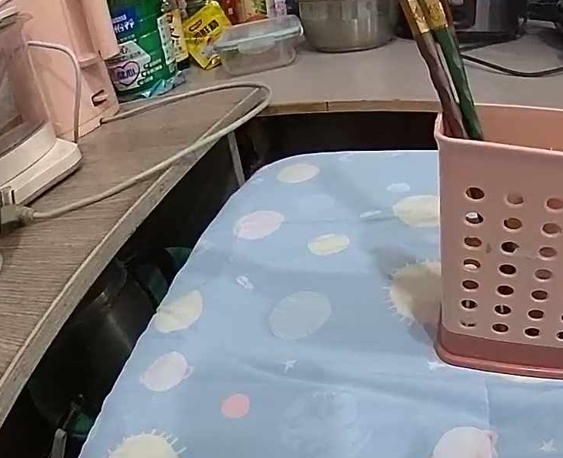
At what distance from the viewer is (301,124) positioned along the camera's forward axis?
661mm

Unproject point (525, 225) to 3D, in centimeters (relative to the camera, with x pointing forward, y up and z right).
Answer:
(20.1, 0.5, 11.3)

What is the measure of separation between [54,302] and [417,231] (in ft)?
0.96

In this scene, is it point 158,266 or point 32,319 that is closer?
point 32,319

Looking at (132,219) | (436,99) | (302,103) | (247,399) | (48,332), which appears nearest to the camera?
(247,399)

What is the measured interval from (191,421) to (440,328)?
167 mm

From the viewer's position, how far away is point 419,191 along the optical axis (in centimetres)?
44.0

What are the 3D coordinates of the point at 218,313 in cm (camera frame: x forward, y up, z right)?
(35.7, -6.2, -4.9)

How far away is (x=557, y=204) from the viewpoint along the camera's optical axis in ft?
0.62

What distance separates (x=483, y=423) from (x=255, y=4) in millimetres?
952

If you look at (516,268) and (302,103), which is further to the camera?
(302,103)

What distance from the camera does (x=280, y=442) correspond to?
9.89 inches

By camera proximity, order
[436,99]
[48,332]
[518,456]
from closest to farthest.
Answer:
[518,456], [48,332], [436,99]

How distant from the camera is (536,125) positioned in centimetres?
22.8

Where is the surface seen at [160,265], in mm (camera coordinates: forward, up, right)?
(636, -43, -167)

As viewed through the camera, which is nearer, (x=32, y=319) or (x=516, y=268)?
(x=516, y=268)

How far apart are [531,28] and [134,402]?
1.05 meters

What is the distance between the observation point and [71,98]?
0.60 metres

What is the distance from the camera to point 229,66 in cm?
77.5

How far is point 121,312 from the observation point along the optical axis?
1.799 ft

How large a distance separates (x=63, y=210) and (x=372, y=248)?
0.972ft

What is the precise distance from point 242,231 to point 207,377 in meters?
0.17

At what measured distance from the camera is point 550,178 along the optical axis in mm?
182
